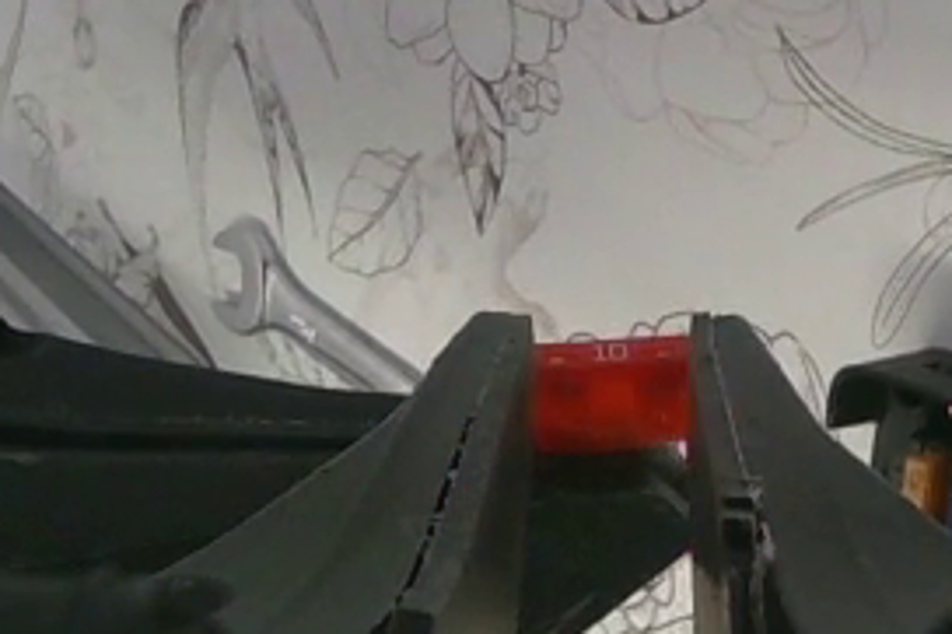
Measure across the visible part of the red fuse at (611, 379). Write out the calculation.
True size ≈ 1.2 cm
Edges: (609, 340), (616, 449)
Apparent size = √((616 − 609)² + (449 − 340)²) = 109 px
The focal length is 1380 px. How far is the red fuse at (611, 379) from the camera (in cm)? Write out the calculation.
Depth = focal length × true size ÷ apparent size = 1380 × 1.2 ÷ 109 = 15.2 cm
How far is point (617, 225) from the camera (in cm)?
37.2
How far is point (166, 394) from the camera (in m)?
0.160
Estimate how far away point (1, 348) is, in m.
0.161
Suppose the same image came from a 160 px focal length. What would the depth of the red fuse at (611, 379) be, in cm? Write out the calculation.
Depth = focal length × true size ÷ apparent size = 160 × 1.2 ÷ 109 = 1.8 cm
